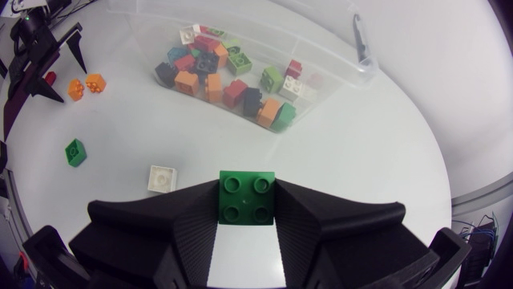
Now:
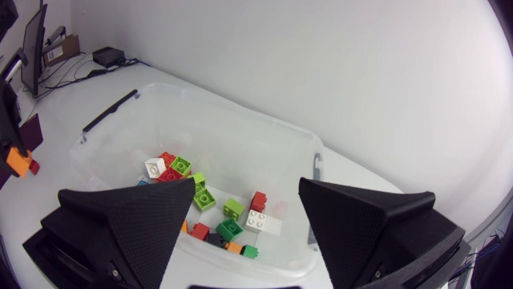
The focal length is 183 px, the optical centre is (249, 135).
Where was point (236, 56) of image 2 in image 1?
out of view
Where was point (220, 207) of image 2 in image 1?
[255, 73]
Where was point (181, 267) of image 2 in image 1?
[211, 131]
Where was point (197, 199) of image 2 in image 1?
[233, 60]
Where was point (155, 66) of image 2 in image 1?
out of view
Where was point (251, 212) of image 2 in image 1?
[287, 77]
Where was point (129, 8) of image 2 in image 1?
out of view
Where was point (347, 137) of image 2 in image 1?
[375, 43]
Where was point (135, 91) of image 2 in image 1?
out of view
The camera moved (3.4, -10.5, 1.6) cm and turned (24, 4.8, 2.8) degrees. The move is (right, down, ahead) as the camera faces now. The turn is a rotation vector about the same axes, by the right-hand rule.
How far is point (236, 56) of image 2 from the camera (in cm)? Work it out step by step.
In image 1: out of view, so can't triangulate
Depth: about 51.3 cm
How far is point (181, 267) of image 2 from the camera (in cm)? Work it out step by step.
In image 1: (211, 131)
Lens distortion: too large to triangulate
Depth: about 21.7 cm
